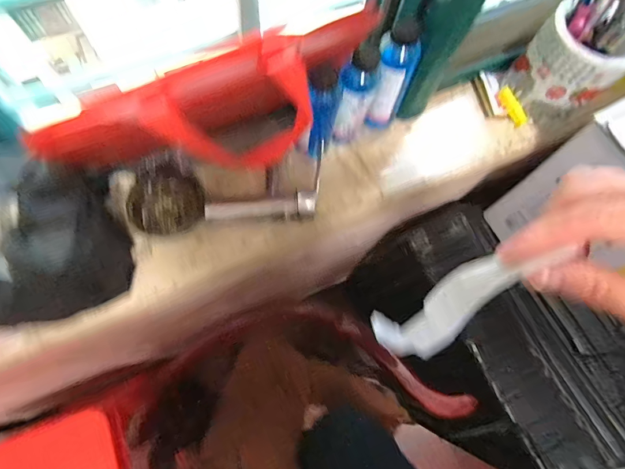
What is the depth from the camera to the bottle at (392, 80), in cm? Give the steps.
Edge pixels: (415, 18), (368, 128)
Physical size parallel to the image plane ≈ 15.0 cm
Apparent size = sqrt((415 - 368)^2 + (128 - 18)^2) = 120 px
Focal length ≈ 370 px
Depth = focal length * physical size / apparent size = 370 * 15.0 / 120 = 46.2 cm
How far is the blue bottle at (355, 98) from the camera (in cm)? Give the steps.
Edge pixels: (366, 41), (345, 142)
Physical size parallel to the image plane ≈ 12.7 cm
Apparent size = sqrt((366 - 345)^2 + (142 - 41)^2) = 103 px
Depth = focal length * physical size / apparent size = 370 * 12.7 / 103 = 45.6 cm
